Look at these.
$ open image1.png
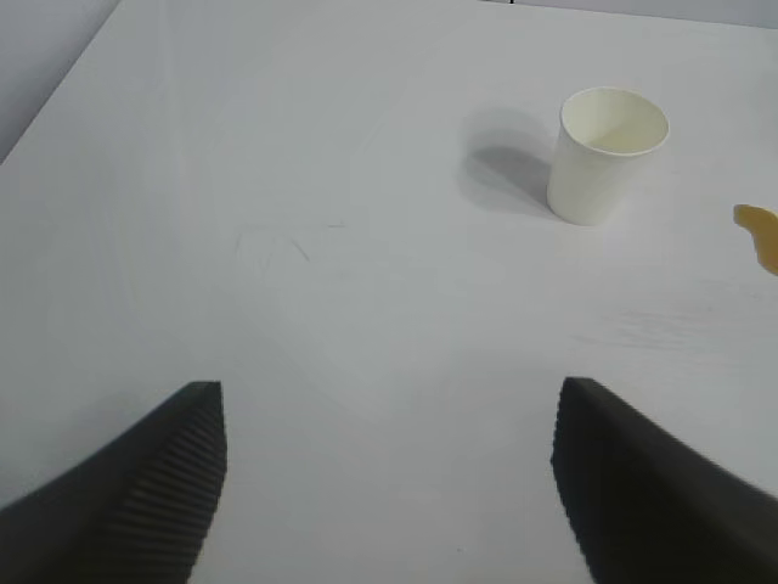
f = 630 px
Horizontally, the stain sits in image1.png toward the right.
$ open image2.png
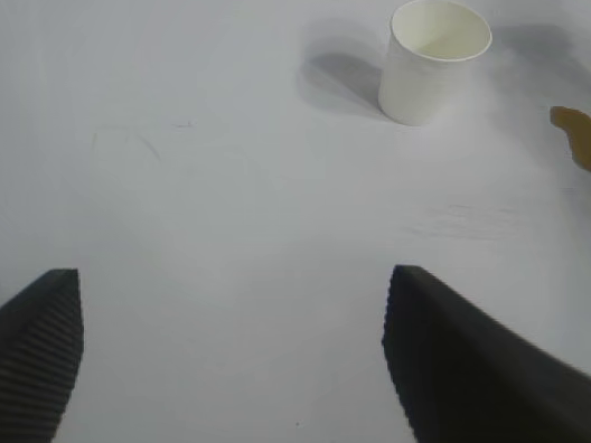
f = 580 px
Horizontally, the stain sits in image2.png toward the right.
